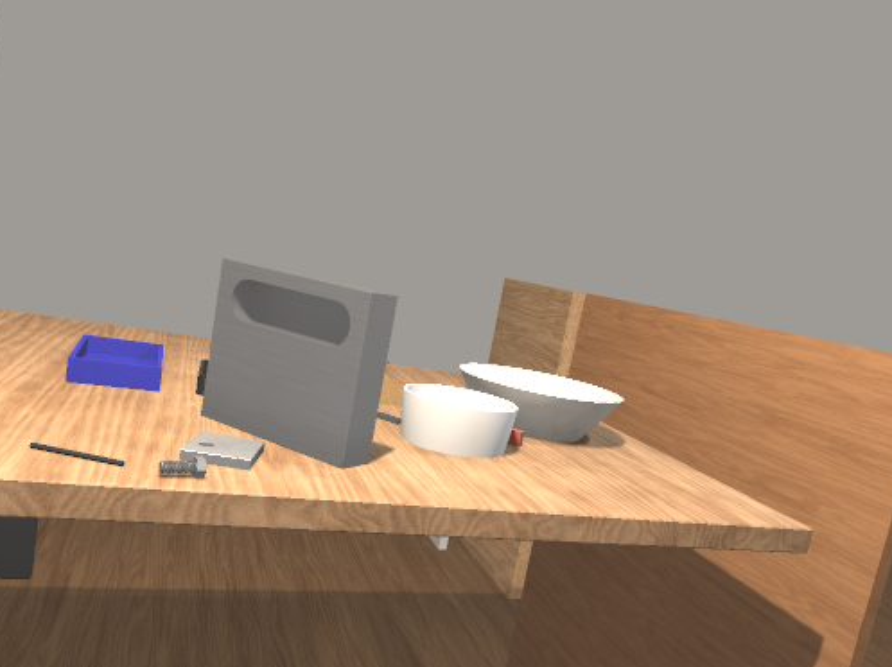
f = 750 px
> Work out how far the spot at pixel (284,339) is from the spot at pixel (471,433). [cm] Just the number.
22.7
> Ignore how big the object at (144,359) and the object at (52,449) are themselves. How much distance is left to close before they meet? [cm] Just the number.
25.3
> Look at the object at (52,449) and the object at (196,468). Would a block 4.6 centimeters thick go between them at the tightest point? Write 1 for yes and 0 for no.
0
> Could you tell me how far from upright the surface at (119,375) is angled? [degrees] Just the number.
0
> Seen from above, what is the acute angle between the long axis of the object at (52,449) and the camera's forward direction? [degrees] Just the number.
84
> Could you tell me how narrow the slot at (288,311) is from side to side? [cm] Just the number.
4.3
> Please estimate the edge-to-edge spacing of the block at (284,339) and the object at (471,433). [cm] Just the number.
10.9
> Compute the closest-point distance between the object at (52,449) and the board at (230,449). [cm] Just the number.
4.8
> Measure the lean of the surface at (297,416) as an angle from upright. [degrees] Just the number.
0
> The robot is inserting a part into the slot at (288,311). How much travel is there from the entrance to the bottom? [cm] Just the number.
2.3
